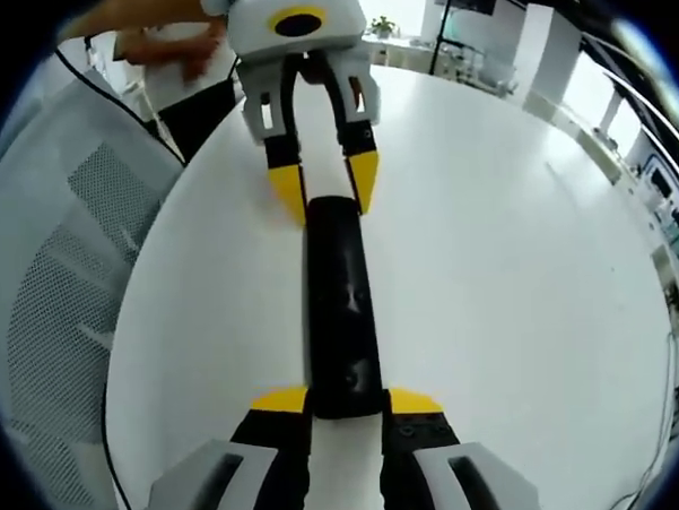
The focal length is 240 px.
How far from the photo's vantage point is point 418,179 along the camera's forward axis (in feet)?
0.738

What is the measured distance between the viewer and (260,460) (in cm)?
4.4

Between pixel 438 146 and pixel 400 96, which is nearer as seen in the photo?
pixel 438 146

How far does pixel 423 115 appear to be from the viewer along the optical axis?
1.074 ft

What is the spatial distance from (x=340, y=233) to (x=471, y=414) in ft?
0.493

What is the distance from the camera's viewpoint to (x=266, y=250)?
0.173 m

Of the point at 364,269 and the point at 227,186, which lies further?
the point at 227,186

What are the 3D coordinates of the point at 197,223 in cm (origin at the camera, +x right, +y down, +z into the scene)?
(-12.9, -3.1, 18.9)

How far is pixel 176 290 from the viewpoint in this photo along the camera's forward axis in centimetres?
15.2

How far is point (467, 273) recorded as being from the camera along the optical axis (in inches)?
6.52

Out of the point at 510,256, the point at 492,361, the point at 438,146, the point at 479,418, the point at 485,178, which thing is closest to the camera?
the point at 479,418

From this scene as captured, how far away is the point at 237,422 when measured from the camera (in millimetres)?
106

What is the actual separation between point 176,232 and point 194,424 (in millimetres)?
162

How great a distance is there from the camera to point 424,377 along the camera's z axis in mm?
125

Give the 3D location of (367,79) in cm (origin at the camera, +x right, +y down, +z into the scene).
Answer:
(1.8, -12.0, 13.0)

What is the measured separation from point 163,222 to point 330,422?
0.752 feet

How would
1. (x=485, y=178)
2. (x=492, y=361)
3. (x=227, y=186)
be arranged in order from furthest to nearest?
(x=485, y=178) → (x=227, y=186) → (x=492, y=361)

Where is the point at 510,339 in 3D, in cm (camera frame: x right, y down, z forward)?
(12.6, 6.0, 13.5)

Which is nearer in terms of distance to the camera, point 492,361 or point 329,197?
point 492,361

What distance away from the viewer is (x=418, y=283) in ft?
0.526

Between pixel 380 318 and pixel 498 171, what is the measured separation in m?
0.264

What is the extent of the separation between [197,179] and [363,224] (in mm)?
193

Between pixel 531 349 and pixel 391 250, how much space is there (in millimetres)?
140
